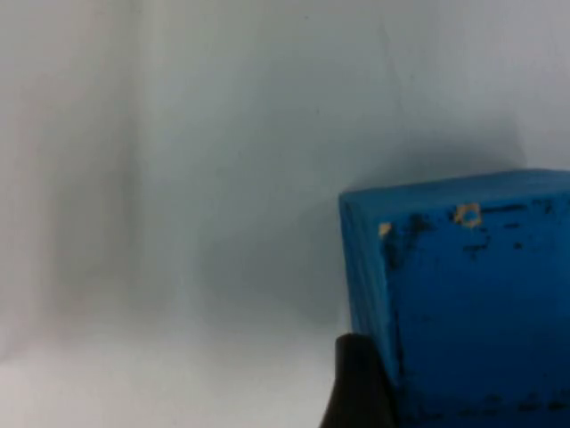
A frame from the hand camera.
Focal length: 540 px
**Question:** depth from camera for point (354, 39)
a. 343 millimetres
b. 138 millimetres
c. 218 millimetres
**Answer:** b. 138 millimetres

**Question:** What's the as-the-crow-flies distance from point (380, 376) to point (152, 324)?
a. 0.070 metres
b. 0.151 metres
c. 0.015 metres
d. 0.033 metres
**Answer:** a. 0.070 metres

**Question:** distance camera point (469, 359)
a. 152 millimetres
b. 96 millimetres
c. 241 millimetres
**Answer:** b. 96 millimetres

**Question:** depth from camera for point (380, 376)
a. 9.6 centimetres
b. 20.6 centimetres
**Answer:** a. 9.6 centimetres

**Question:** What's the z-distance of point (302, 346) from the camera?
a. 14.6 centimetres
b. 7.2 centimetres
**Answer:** a. 14.6 centimetres

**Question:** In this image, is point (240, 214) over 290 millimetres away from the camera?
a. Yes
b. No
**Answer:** b. No

